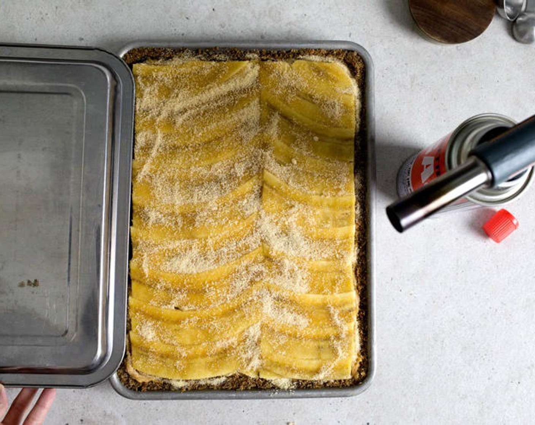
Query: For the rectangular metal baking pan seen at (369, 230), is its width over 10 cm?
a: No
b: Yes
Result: b
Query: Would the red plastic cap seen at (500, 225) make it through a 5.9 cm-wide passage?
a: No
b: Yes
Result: b
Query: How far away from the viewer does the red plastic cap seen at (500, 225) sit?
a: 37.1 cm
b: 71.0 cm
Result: b
